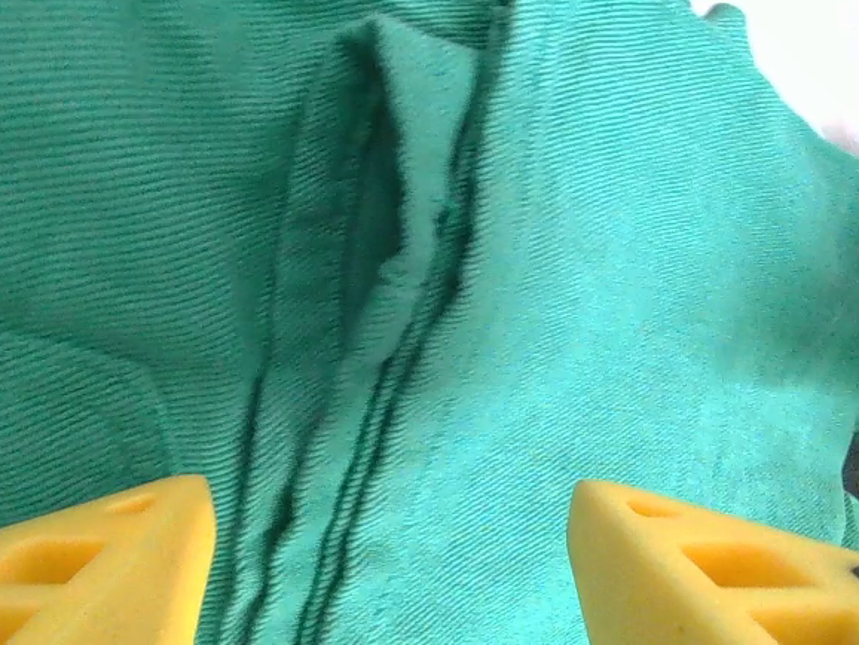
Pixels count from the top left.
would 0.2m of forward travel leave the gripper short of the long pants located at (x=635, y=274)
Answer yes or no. No
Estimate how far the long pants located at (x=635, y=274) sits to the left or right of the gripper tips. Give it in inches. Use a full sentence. The side-to-side move that centers the gripper on the long pants located at (x=635, y=274) is 2.6in to the right.
